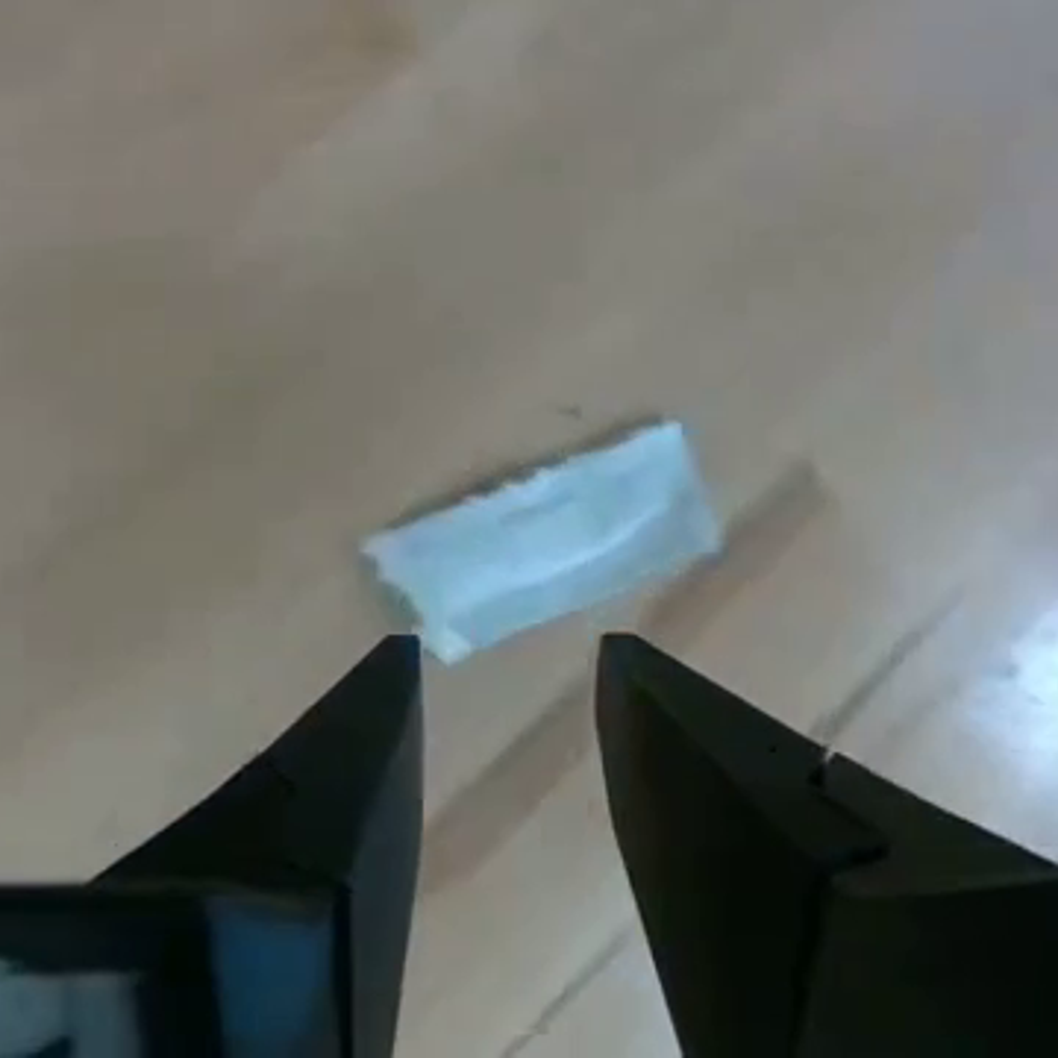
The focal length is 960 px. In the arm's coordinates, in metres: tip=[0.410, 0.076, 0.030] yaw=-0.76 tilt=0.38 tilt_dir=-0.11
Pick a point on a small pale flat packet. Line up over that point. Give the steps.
Small pale flat packet: at (542, 536)
Where the gripper would land: (436, 613)
Error right in the picture: about 0.017 m
Error up in the picture: about 0.012 m
Picture right, in the arm's axes = (cos(yaw), sin(yaw)) = (cos(-0.76), sin(-0.76)) = (0.725, -0.689)
Picture up, in the arm's axes = (-sin(yaw), cos(yaw)) = (0.689, 0.725)
Move = error right * picture right + error up * picture up = 0.017 * (0.725, -0.689) + 0.012 * (0.689, 0.725) = (0.021, -0.003) m
Target = tip + move = (0.410, 0.076) + (0.021, -0.003) = (0.431, 0.073) m
Distance to move = sqrt(0.021^2 + (-0.003)^2) = 0.021 m
Lined up to begin with (within 0.02 m)? 0.021 >= 0.02, so no
